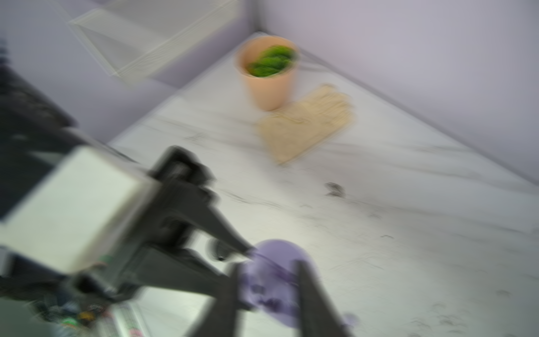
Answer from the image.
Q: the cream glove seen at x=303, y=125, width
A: 0.129 metres
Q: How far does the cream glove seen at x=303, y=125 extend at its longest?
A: 0.244 metres
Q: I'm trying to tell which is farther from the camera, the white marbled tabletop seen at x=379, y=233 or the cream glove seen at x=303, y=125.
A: the cream glove
